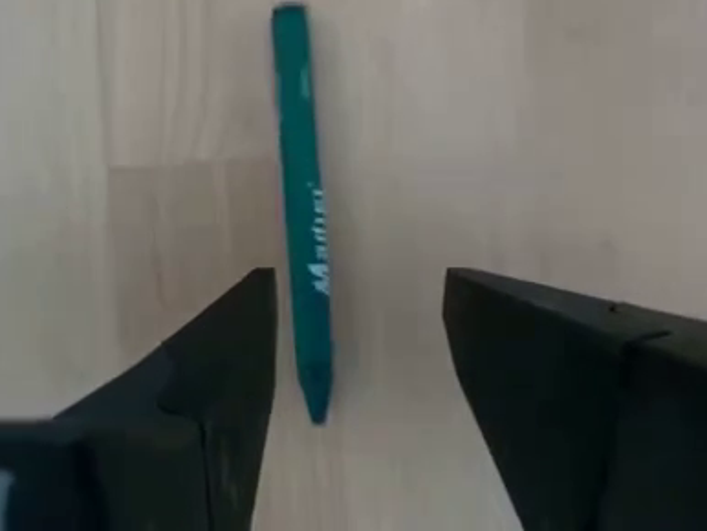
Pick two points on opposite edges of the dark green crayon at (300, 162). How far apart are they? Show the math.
Actual size: about 9.3 cm
Edges: (289, 3), (320, 423)
Size in the image = sqrt((320 - 289)^2 + (423 - 3)^2) = 421 px
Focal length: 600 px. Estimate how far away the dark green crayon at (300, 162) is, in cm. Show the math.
Depth = focal length * actual size / size in the image = 600 * 9.3 / 421 = 13.3 cm
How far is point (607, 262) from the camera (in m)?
0.133
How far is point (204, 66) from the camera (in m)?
0.136
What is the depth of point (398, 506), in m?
0.135
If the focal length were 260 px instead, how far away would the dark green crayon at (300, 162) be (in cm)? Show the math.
Depth = focal length * actual size / size in the image = 260 * 9.3 / 421 = 5.7 cm
